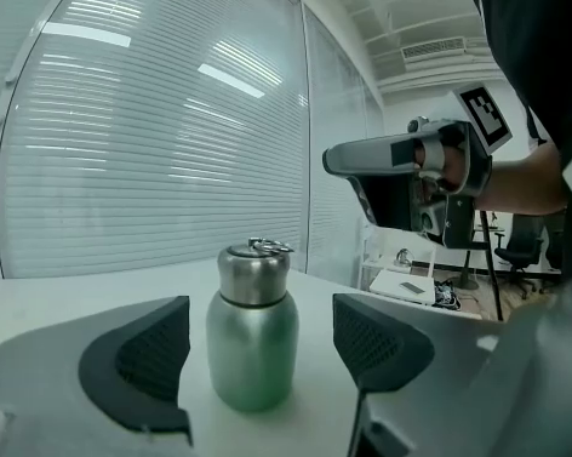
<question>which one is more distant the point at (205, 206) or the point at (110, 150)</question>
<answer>The point at (205, 206)</answer>
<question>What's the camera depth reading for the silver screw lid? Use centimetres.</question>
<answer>11.9cm</answer>
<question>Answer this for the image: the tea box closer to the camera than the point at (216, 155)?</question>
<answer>Not in this picture</answer>
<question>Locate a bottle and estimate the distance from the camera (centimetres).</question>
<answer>(251, 346), 11.9cm</answer>
